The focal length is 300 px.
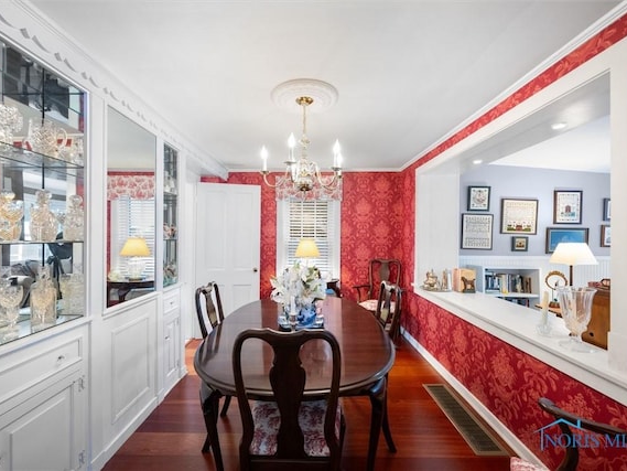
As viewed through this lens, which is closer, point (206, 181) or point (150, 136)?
point (150, 136)

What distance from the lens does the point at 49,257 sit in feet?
5.12

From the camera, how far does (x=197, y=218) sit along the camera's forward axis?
400 cm

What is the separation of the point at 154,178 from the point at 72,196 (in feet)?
2.71

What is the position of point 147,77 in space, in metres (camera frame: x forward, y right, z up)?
(1.90, -1.06, 1.00)

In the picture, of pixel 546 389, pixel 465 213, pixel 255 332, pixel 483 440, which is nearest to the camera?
pixel 255 332

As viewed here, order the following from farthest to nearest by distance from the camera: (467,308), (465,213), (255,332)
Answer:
1. (465,213)
2. (467,308)
3. (255,332)

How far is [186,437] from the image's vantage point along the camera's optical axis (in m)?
2.10

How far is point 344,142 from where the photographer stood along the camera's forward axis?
10.7 feet

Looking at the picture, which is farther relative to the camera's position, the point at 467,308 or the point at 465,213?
the point at 465,213

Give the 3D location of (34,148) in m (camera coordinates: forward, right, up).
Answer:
(1.47, -1.39, 0.43)

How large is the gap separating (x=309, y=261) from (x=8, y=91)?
3685 millimetres

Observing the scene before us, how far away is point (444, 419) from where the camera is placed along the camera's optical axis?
7.76 ft

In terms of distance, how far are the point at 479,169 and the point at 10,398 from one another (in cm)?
523

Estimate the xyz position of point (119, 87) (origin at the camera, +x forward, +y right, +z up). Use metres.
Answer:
(1.95, -1.27, 0.97)

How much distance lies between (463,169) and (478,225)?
4.71ft

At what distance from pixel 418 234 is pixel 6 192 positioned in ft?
12.2

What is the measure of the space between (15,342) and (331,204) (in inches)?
150

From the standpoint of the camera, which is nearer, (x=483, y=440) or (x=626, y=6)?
(x=626, y=6)

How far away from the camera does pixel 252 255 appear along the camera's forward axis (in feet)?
13.8

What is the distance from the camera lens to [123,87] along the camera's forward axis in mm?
1990

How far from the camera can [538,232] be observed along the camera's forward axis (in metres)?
4.62

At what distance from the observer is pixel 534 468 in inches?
48.9
